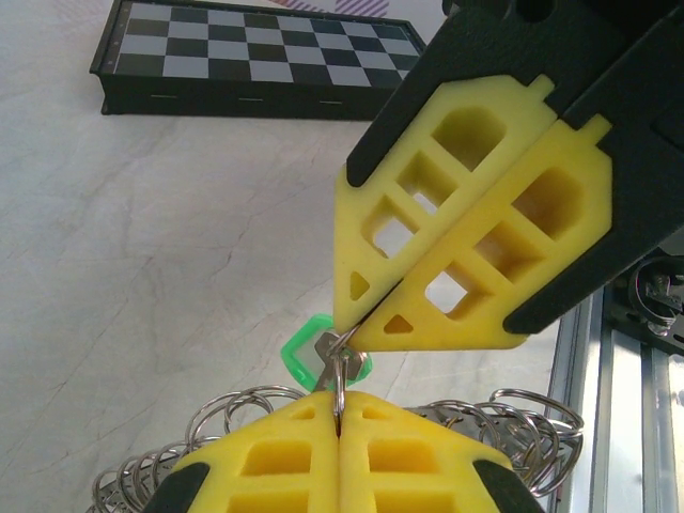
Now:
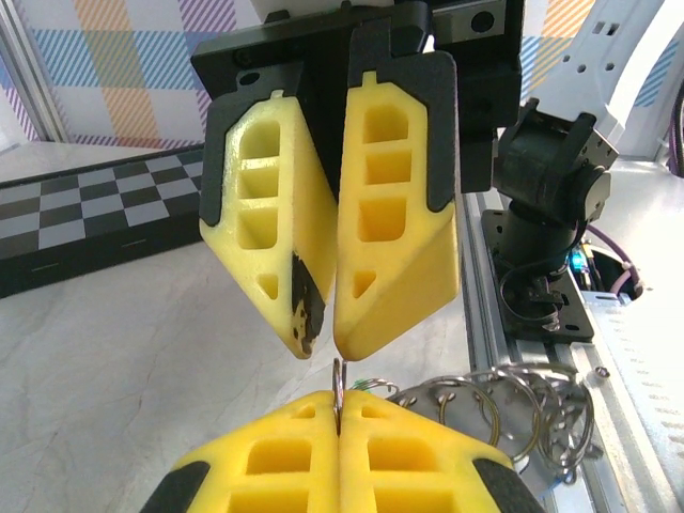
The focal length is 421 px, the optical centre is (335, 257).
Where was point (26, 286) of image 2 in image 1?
[141, 110]
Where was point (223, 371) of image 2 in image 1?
[312, 255]
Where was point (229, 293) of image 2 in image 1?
[331, 181]
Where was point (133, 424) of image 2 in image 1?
[219, 275]
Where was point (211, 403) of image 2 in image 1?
[294, 281]
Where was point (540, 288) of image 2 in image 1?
[659, 287]
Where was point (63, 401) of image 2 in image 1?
[160, 231]
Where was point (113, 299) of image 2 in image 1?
[219, 150]
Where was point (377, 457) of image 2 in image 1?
on the gripper
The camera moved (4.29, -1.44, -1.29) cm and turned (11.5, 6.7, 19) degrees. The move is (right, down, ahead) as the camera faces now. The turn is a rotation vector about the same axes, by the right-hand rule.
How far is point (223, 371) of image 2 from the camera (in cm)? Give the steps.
Match in image 1: (312, 255)
Lens distortion: small
Without the rotation = (312, 255) rotated by (-11.5, -6.7, -19) degrees = (277, 356)
Parallax in x = 277 − 223 = 54 px
Pixels from centre = 277 − 335 = -58 px
Depth = (focal length × move right − pixels from centre × move ahead) ÷ parallax = (421 × 4.29 − (-58) × (-1.29)) ÷ 54 = (1806.09 − 74.82) ÷ 54 = 1731.27 ÷ 54 = 32.1 cm
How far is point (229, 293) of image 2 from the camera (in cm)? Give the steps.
Match in image 1: (331, 181)
Lens distortion: small
Without the rotation = (331, 181) rotated by (-11.5, -6.7, -19) degrees = (272, 278)
Parallax in x = 272 − 229 = 43 px
Pixels from centre = 272 − 335 = -63 px
Depth = (focal length × move right − pixels from centre × move ahead) ÷ parallax = (421 × 4.29 − (-63) × (-1.29)) ÷ 43 = (1806.09 − 81.27) ÷ 43 = 1724.82 ÷ 43 = 40.1 cm
